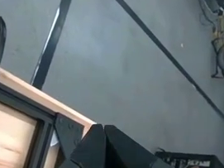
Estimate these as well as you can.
### What's the z-distance of the spot at pixel (59, 3) from the camera? Give it in m.
1.63

### The spot at pixel (202, 18) — depth? Give it in m.
3.60

### Farther one, the spot at pixel (138, 80) or the spot at pixel (2, 11)?
spot at pixel (138, 80)

### How far is the spot at pixel (122, 165) away from the spot at pixel (2, 11)? Give it in m.
1.41

### Determine whether the spot at pixel (22, 71) is positioned at a distance of less than 2 m from the camera.
yes

